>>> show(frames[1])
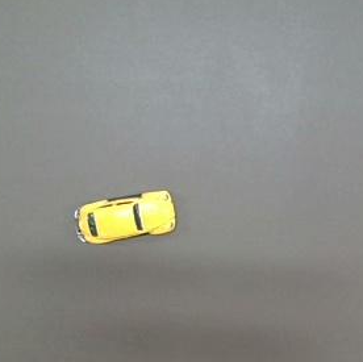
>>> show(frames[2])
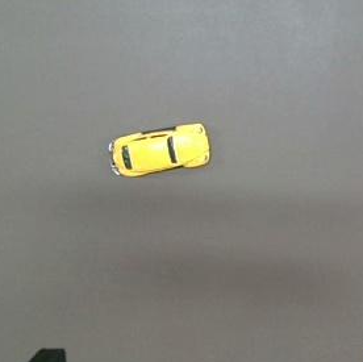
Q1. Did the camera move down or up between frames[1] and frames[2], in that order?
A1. Down

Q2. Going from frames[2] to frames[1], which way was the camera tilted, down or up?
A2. Up

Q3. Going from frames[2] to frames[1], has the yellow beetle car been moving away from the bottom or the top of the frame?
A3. The top

